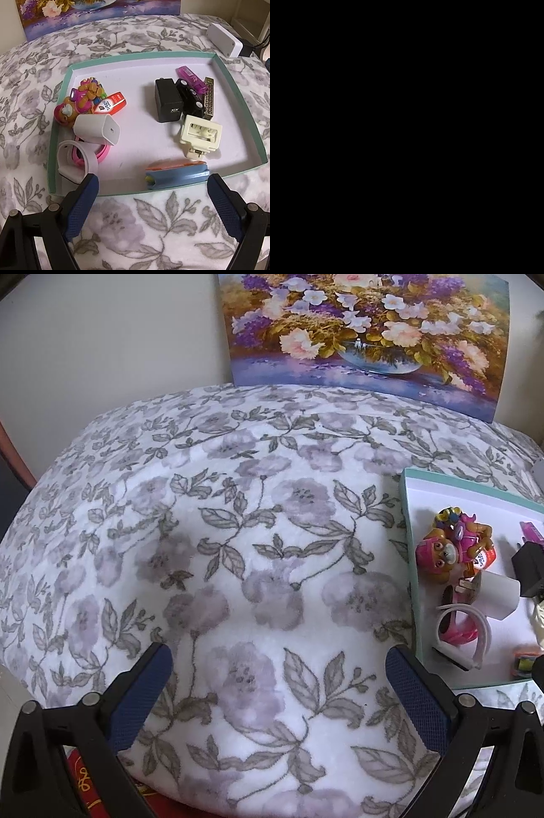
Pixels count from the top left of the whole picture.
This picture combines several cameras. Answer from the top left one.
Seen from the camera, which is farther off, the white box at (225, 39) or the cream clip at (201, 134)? the white box
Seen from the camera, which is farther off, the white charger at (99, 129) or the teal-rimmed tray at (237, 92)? the teal-rimmed tray
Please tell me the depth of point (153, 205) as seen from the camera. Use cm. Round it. 17 centimeters
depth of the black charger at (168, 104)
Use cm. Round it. 18 centimeters
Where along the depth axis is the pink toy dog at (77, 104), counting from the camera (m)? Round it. 0.19 meters
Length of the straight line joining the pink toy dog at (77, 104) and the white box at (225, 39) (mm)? 344 millimeters
